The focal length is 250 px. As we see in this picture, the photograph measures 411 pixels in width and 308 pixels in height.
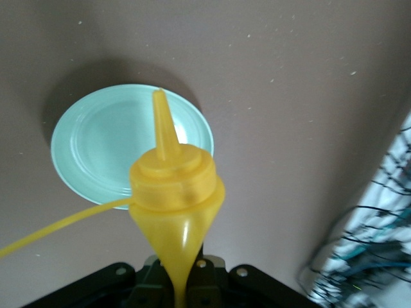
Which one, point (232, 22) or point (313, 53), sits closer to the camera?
point (232, 22)

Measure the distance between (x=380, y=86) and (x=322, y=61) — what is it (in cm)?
12.2

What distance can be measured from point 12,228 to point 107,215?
14.0 centimetres

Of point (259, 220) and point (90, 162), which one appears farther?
point (259, 220)

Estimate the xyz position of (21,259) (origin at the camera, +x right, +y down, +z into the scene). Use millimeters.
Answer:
(-322, 181, 426)

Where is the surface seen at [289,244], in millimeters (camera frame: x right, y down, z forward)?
(207, 226, 623)

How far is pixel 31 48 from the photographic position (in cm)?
24.5

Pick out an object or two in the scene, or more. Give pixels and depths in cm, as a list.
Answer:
- soft bottle (175, 193): 10.5 cm

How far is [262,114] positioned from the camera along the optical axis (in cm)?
36.1

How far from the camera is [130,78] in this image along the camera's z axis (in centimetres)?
28.4

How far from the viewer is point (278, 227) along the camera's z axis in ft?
1.84

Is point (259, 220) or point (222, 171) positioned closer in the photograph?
point (222, 171)

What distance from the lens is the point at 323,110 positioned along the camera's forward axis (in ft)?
1.26

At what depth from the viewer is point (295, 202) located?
20.38 inches

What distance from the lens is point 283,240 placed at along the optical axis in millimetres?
602

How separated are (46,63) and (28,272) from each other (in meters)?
0.40

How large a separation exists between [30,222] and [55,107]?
211mm

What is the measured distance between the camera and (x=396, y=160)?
18.53 inches
